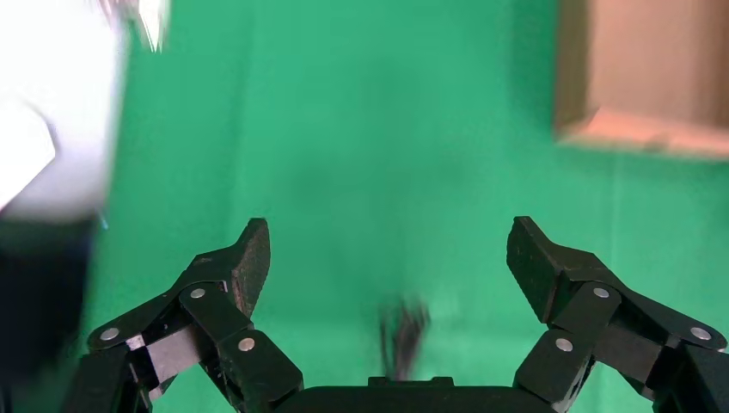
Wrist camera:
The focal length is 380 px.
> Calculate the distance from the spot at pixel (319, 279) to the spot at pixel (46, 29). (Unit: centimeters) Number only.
26.8
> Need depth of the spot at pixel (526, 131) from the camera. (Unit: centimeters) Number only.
31.9
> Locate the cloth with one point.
(361, 130)
